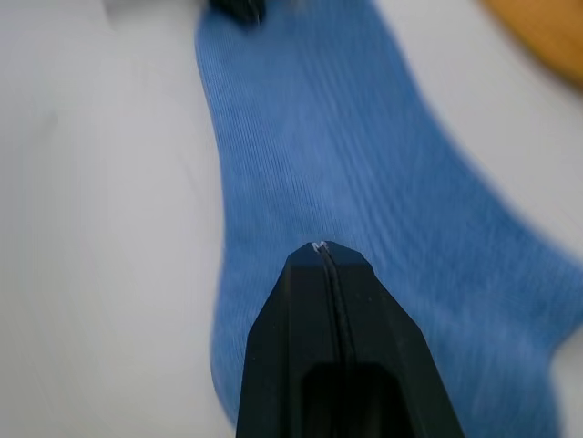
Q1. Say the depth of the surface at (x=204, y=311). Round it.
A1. 0.10 meters

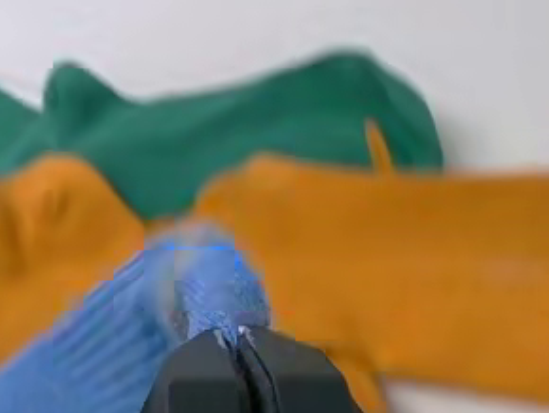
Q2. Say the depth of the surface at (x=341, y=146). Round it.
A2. 0.27 meters

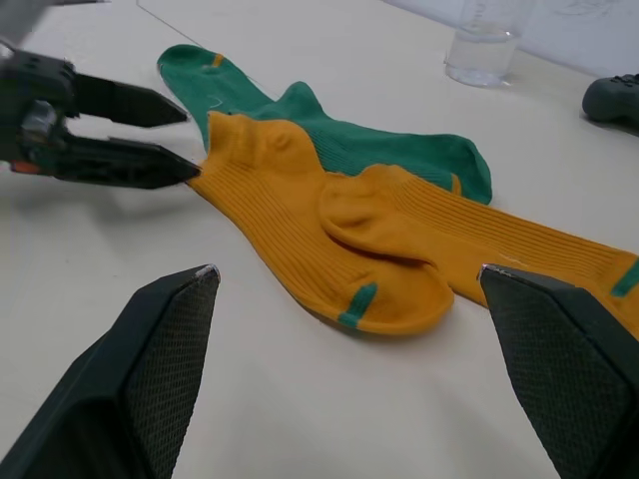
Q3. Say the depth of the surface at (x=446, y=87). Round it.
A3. 0.43 meters

